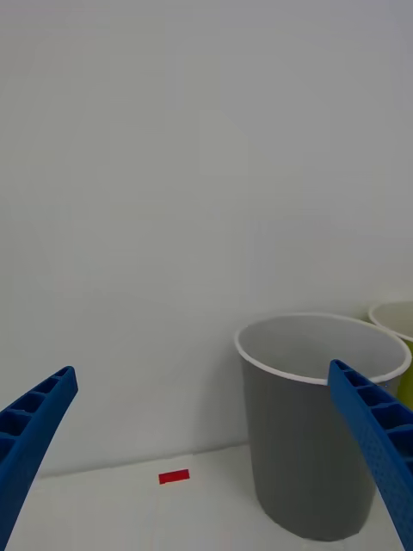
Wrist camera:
the spot at (255, 177) z-depth = 474 mm
camera range to the gray bin at (309, 448) = 366 mm
the spot at (224, 47) z-depth = 429 mm
depth at the spot at (142, 368) = 504 mm
farther object (the spot at (354, 183) | the spot at (94, 96)) = the spot at (354, 183)
